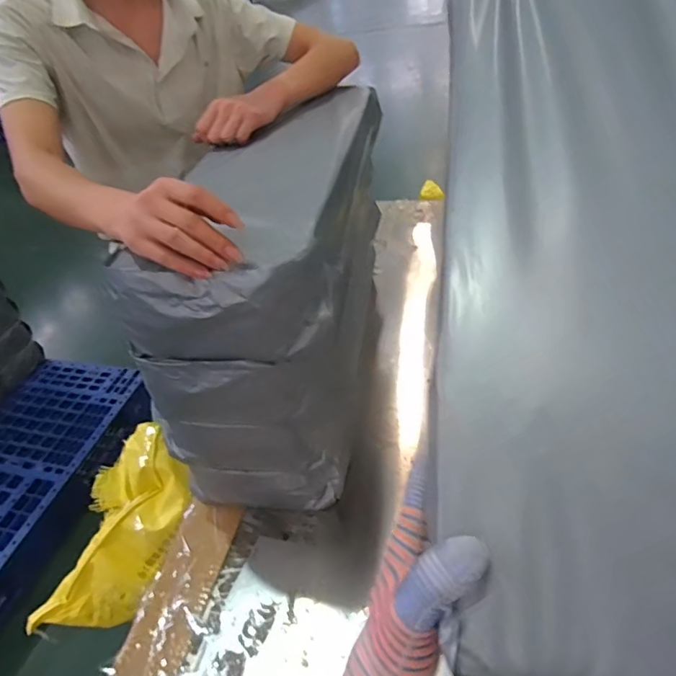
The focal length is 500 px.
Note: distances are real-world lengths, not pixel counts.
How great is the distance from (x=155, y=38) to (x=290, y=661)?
965mm

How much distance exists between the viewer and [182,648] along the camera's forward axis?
2.029 feet

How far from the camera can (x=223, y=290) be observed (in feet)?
1.528

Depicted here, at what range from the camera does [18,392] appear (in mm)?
2012

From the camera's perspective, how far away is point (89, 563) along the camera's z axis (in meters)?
0.939

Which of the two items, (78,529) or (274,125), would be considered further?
(78,529)

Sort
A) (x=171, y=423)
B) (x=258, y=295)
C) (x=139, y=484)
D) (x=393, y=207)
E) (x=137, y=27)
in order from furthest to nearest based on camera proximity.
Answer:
(x=393, y=207)
(x=139, y=484)
(x=137, y=27)
(x=171, y=423)
(x=258, y=295)

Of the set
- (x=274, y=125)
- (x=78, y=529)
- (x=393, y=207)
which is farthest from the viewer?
(x=78, y=529)

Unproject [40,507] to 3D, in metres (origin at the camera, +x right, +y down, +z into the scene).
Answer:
(-0.970, 0.554, 1.620)

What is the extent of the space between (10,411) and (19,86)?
161.3 cm

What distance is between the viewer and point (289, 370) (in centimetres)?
53.8

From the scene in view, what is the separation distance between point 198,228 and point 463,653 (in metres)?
0.379

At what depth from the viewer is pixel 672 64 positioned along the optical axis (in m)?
0.352

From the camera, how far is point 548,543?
0.784ft

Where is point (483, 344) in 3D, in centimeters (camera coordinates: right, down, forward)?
(8.5, 0.4, 28.9)

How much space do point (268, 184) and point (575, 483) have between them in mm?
634

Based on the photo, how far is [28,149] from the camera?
66.2 centimetres

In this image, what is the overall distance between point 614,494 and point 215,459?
1.754ft

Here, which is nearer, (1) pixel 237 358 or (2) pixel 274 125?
(1) pixel 237 358

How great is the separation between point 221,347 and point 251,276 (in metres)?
0.100

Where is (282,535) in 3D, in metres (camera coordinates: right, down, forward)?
(-0.080, 0.285, 0.717)

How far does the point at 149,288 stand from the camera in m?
0.482

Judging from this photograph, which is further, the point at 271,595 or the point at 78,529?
the point at 78,529
